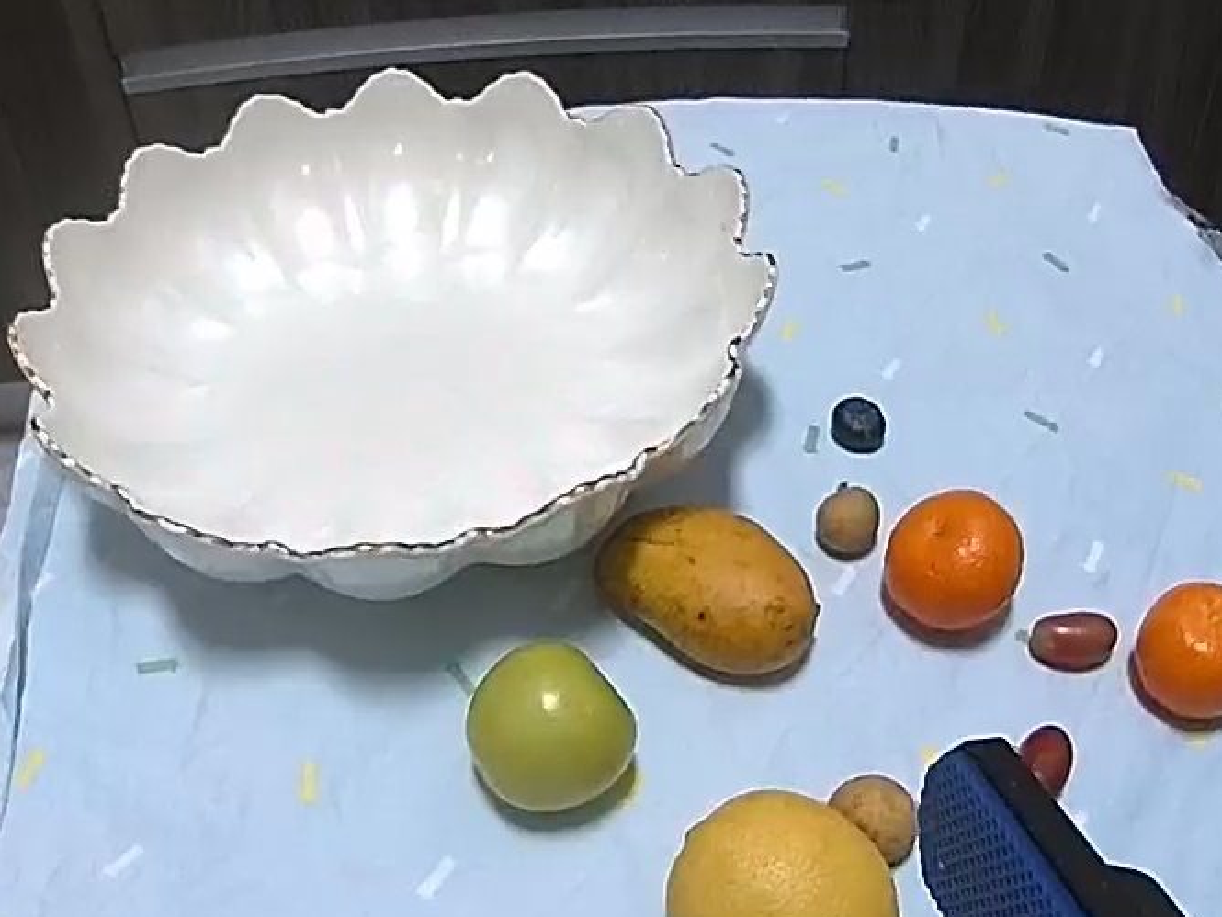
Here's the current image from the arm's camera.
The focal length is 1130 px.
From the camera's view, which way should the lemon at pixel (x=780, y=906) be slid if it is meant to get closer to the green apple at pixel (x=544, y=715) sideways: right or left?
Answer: Left.
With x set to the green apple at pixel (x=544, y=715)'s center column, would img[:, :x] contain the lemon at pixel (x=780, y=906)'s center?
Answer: No.
